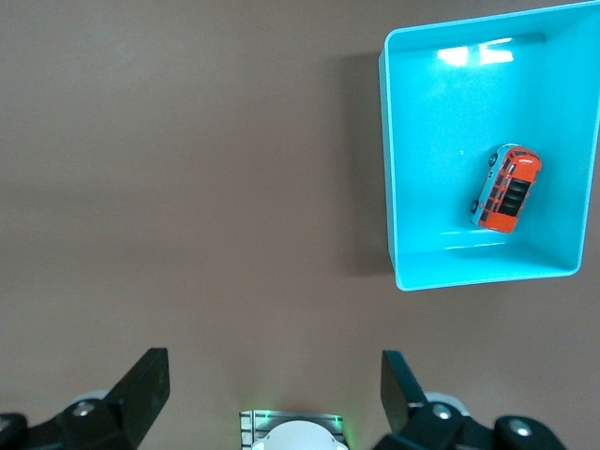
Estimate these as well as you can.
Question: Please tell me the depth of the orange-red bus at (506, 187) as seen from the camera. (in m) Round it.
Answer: about 0.49 m

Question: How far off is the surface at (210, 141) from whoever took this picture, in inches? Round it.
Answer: about 21 in

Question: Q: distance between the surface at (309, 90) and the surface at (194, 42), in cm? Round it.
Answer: about 17 cm

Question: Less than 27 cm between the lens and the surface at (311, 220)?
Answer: nope

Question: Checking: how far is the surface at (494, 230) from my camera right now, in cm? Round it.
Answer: about 52 cm

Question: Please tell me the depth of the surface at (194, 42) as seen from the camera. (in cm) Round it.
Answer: about 49 cm

